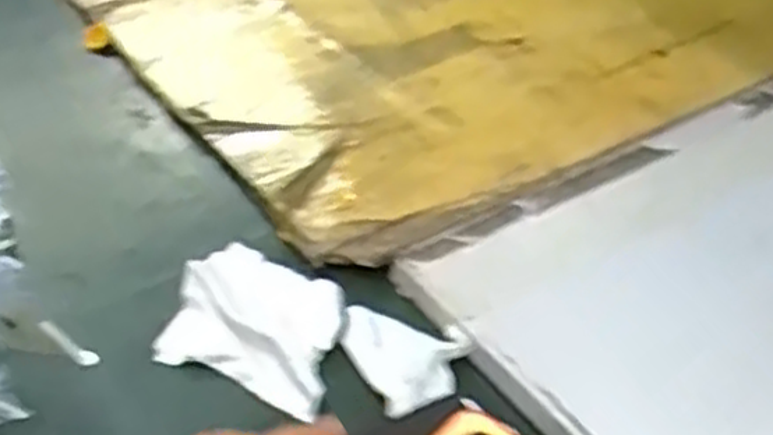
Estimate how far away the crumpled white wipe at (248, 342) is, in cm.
52.4
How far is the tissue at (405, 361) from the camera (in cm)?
50.5
